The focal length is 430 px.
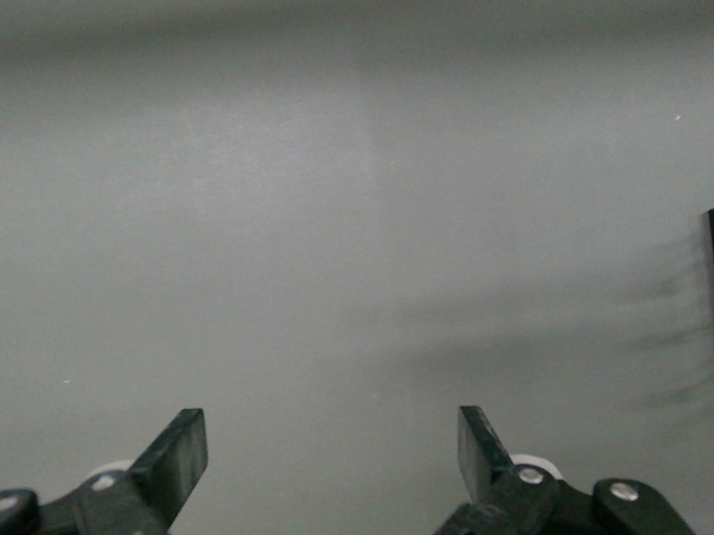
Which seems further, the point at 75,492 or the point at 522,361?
the point at 522,361

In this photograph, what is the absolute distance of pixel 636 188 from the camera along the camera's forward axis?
20.74 inches

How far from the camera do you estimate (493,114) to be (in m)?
0.514

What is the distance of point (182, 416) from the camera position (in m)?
0.139

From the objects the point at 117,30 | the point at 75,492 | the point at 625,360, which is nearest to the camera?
the point at 75,492

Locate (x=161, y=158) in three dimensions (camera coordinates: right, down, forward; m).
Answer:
(-0.239, -0.136, 0.515)

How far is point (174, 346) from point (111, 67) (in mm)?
341

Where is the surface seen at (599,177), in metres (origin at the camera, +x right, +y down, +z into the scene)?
(0.292, -0.116, 0.524)

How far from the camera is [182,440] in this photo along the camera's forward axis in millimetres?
131

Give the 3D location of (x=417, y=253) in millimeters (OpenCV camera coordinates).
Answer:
(70, -23, 533)

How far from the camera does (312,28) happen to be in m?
0.499

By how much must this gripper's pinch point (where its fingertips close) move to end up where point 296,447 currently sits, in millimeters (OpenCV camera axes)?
(-73, 166, 398)

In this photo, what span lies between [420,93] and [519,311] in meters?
0.294

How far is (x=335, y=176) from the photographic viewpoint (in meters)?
0.520

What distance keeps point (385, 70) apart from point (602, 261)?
0.355 m

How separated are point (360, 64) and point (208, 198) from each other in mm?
242

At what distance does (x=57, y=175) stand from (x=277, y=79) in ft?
0.948

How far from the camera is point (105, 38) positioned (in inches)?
19.58

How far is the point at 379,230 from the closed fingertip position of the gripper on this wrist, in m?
0.383

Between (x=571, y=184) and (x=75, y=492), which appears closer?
(x=75, y=492)

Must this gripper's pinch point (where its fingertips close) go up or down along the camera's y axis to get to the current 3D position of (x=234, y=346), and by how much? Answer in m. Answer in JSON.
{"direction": "down", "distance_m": 0.031}

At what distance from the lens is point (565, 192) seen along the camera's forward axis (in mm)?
526

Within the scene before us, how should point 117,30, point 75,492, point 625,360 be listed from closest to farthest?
1. point 75,492
2. point 117,30
3. point 625,360

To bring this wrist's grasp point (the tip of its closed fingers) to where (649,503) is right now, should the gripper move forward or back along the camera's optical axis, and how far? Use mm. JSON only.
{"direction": "back", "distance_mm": 72}

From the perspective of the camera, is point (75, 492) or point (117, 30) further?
point (117, 30)

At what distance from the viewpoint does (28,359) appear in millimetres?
544

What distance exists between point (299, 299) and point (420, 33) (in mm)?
346
